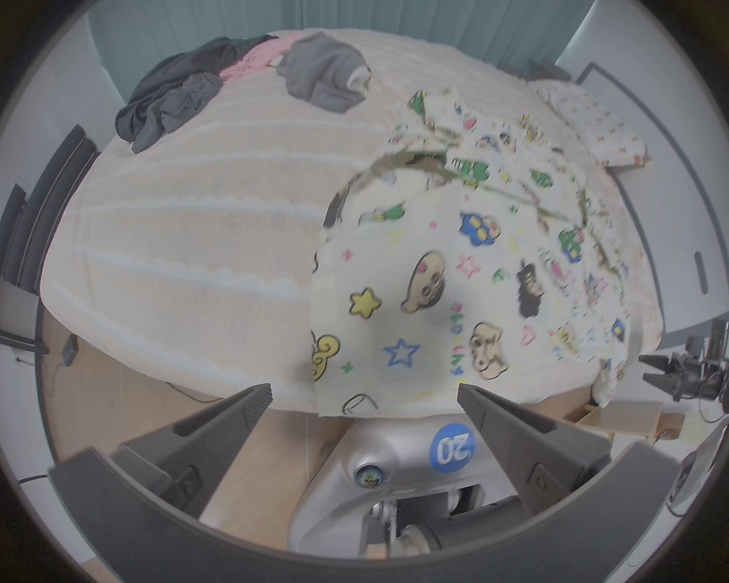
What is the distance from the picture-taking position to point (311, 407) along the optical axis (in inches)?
5.34

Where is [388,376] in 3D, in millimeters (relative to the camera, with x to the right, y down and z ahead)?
(19, 66, 143)

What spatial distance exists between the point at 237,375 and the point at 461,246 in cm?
22.6

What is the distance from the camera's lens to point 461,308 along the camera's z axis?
159mm

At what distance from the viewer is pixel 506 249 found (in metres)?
0.180

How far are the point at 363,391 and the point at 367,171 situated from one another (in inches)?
8.15

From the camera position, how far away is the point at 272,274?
0.495 feet

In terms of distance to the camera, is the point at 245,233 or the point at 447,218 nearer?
the point at 245,233

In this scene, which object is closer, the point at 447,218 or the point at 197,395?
the point at 197,395

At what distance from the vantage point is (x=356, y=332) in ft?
0.481

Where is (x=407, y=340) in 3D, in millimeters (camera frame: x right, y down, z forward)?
(35, 38, 149)

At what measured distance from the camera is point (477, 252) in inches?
6.85

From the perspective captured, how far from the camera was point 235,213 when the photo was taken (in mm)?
161

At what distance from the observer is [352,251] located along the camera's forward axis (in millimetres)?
161

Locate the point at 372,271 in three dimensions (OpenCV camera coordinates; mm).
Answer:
(8, -16, 157)

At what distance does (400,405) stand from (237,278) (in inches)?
6.64

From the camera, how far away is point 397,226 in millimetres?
164

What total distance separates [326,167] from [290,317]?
0.157m

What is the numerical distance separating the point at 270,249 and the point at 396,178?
144 millimetres

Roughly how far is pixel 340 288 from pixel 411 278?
0.058m
